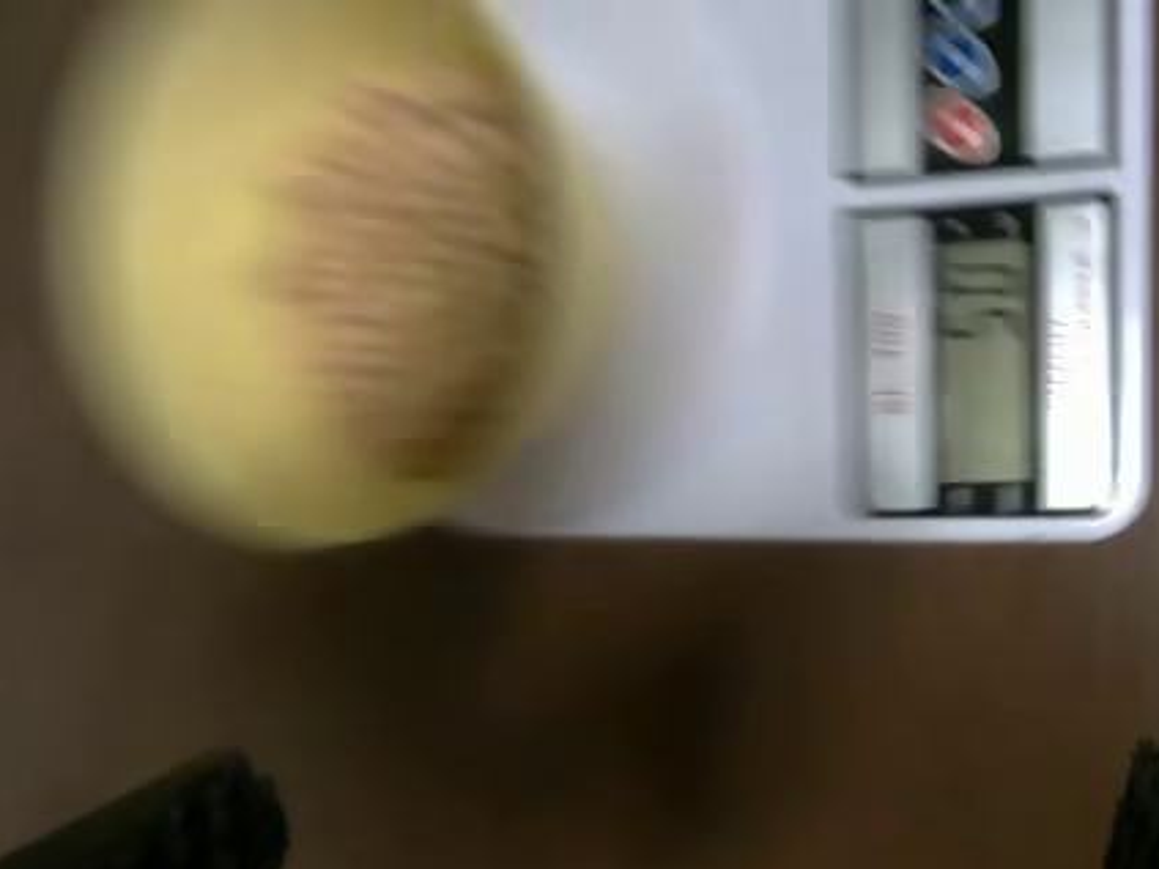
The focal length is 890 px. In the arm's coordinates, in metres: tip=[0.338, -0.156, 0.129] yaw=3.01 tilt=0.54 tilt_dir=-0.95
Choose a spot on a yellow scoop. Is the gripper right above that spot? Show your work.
Yellow scoop: pixel (327, 242)
Spot straight below the gripper: (905, 595)
Error right in the picture ~ -0.133 m
Error up in the picture ~ 0.084 m
Picture right, in the arm's axes = (cos(yaw), sin(yaw)) = (cos(3.01), sin(3.01)) = (-0.991, 0.131)
Picture up, in the arm's axes = (-sin(yaw), cos(yaw)) = (-0.131, -0.991)
Move = error right * picture right + error up * picture up = -0.133 * (-0.991, 0.131) + 0.084 * (-0.131, -0.991) = (0.121, -0.101) m
Goal = tip + move = (0.338, -0.156) + (0.121, -0.101) = (0.459, -0.257) m
Length of the move = sqrt(0.121**2 + (-0.101)**2) = 0.158 m
Lined up (within 0.02 m)? 0.158 >= 0.02, so no
